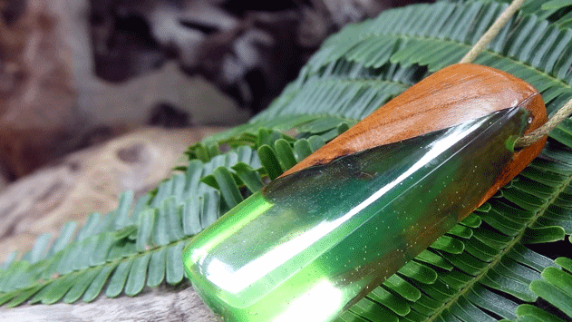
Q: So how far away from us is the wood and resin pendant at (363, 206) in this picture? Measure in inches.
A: 3.7 in
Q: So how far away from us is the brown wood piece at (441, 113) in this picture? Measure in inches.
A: 4.0 in
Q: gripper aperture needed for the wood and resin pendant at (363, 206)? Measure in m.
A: 0.015 m
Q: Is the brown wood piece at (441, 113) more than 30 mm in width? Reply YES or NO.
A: NO
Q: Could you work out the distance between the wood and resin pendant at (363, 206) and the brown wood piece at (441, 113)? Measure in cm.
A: 1.5 cm
